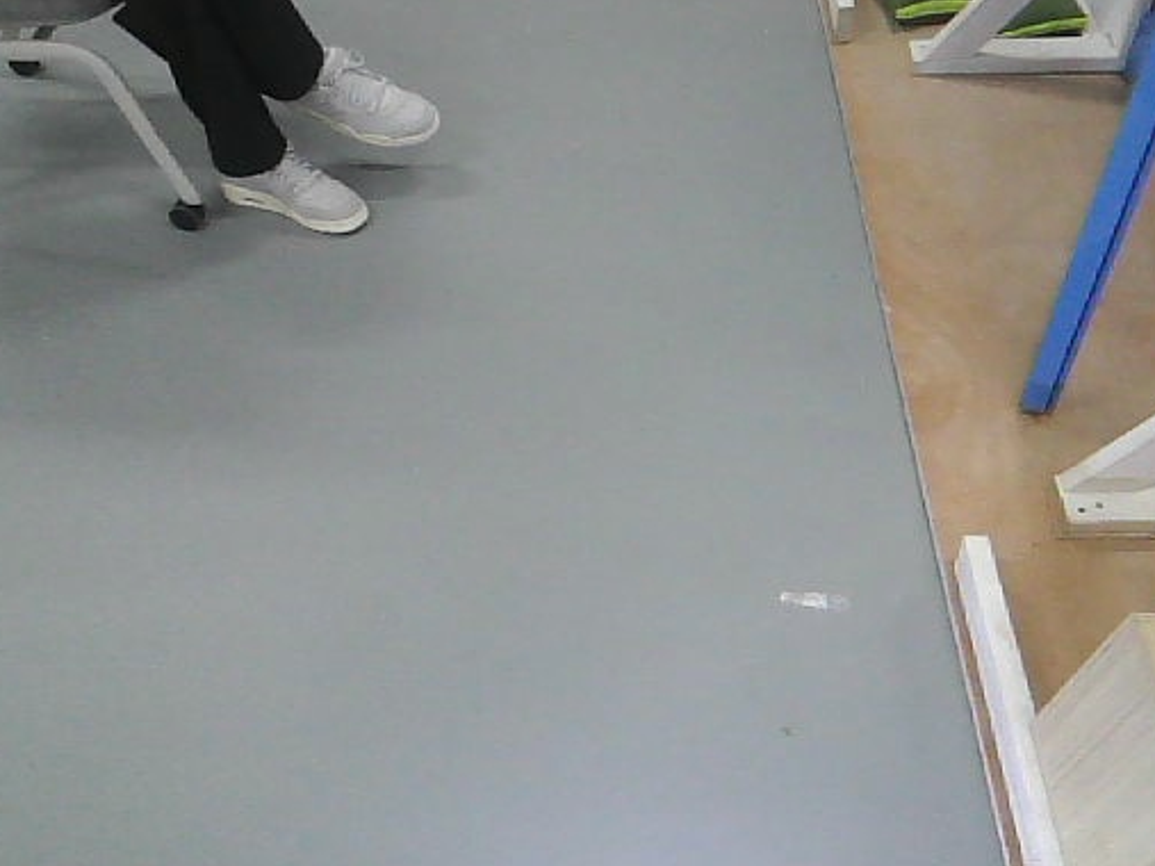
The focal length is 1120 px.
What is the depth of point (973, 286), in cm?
184.3
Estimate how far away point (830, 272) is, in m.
1.912
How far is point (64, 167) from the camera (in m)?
2.079
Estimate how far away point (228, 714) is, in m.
1.406
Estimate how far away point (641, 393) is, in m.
1.739
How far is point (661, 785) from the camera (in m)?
1.328
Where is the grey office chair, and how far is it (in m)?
(44, 3), 1.682 m
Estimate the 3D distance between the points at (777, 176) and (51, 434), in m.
1.296
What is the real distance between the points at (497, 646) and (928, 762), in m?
0.557
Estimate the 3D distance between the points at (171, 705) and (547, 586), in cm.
49.1
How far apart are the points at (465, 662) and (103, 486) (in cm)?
64.2
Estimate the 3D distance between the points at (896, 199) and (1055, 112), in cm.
45.9
